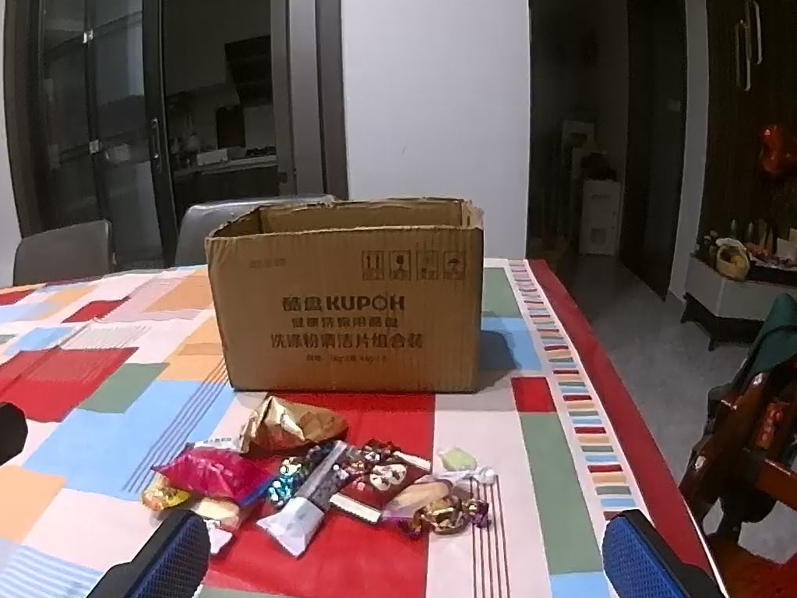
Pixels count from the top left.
I'm curious how wide the brown cardboard box is. Give it in inches.
Approximately 9.0 inches.
Quick one: depth of the brown cardboard box, in inches?
Approximately 15.3 inches.
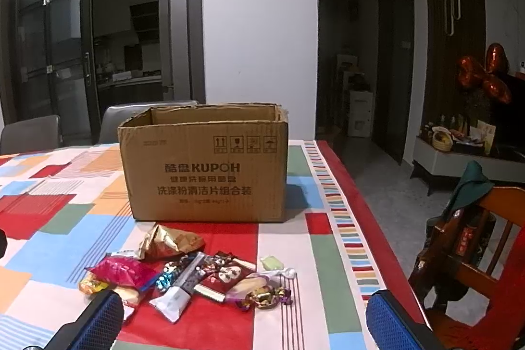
Quick one: depth of the brown cardboard box, in inches?
Approximately 15.5 inches.
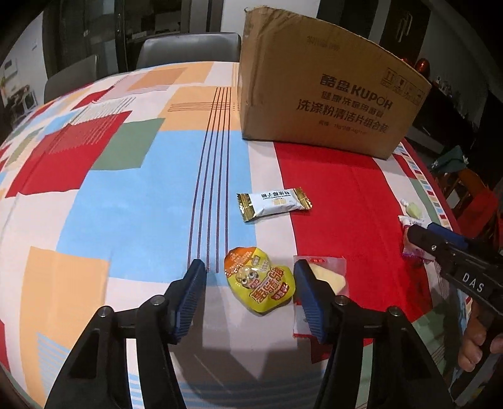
Quick one: depth of the yellow snack packet at pixel (x=262, y=286), in inches?
Approximately 4.3 inches.
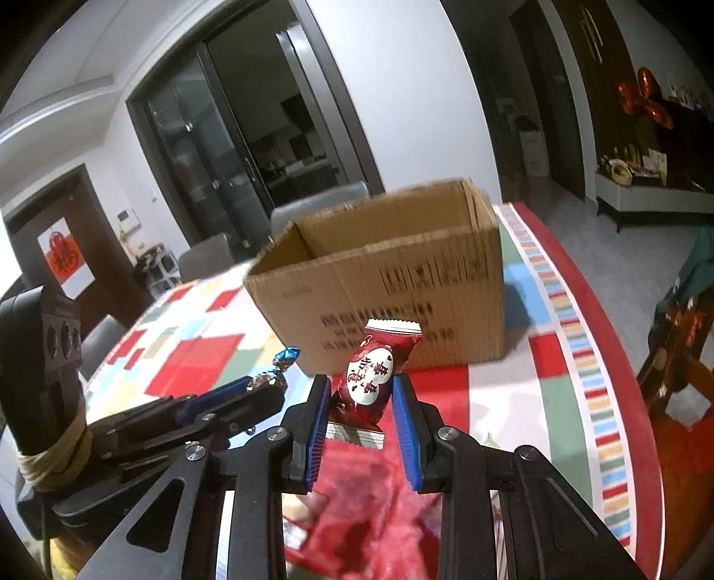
Quick one: depth of the red snack packet at pixel (x=363, y=393), in inches?
Approximately 4.6 inches.
